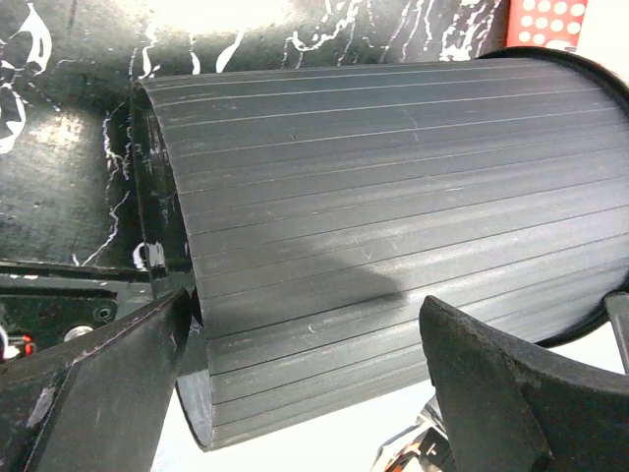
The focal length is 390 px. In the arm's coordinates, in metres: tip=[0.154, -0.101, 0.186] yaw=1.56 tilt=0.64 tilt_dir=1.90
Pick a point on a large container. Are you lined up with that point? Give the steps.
Large container: at (326, 197)
Going straight down, the gripper lands at: (302, 287)
Error right in the image ≈ 0.016 m
Error up in the image ≈ 0.032 m
Image right, in the arm's axes = (cos(yaw), sin(yaw)) = (cos(1.56), sin(1.56)) = (0.011, 1.000)
Image up, in the arm's axes = (-sin(yaw), cos(yaw)) = (-1.000, 0.011)
Move = error right × image right + error up × image up = 0.016 × (0.011, 1.000) + 0.032 × (-1.000, 0.011) = (-0.032, 0.016) m
New position = tip + move = (0.154, -0.101) + (-0.032, 0.016) = (0.122, -0.085) m
Distance to move = √((-0.032)² + 0.016²) = 0.036 m
Lined up (within 0.02 m)? 0.036 ≥ 0.02, so no
